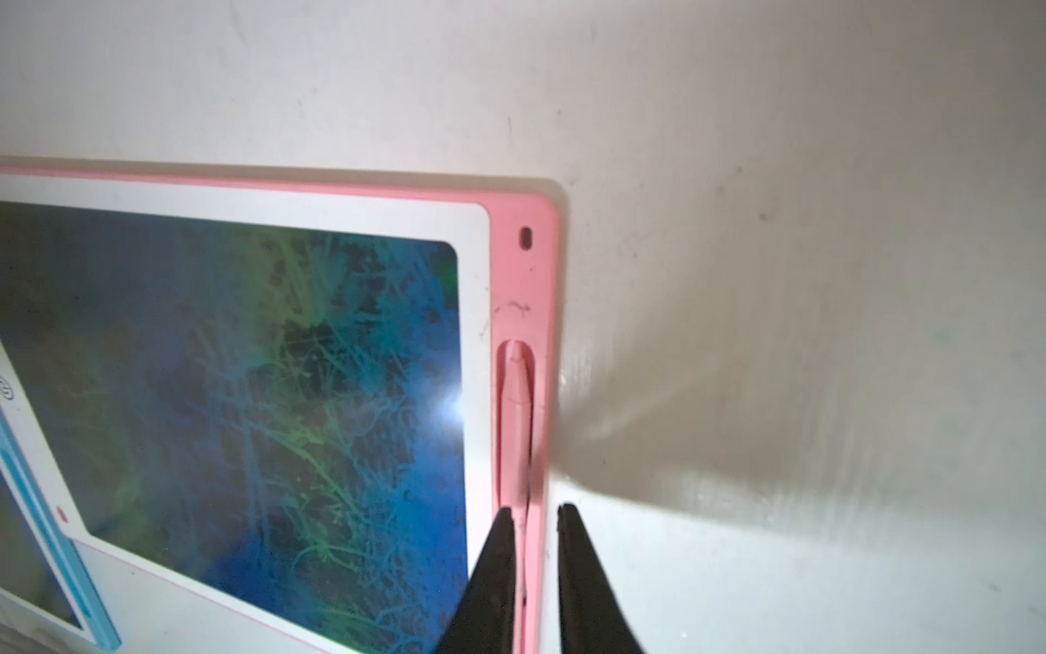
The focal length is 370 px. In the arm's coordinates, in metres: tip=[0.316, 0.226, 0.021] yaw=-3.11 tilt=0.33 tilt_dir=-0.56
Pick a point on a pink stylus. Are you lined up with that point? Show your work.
Pink stylus: at (516, 409)
Where the gripper would land: (540, 499)
Gap right in the picture ~ -0.006 m
Gap up in the picture ~ 0.028 m
Picture right, in the arm's axes = (cos(yaw), sin(yaw)) = (cos(-3.11), sin(-3.11)) = (-1.000, -0.032)
Picture up, in the arm's axes = (-sin(yaw), cos(yaw)) = (0.032, -1.000)
Move = gap right * picture right + gap up * picture up = -0.006 * (-1.000, -0.032) + 0.028 * (0.032, -1.000) = (0.007, -0.028) m
Goal = tip + move = (0.316, 0.226) + (0.007, -0.028) = (0.323, 0.198) m
Length of the move = sqrt(0.007**2 + (-0.028)**2) = 0.029 m
Lined up (within 0.02 m)? 0.029 >= 0.02, so no
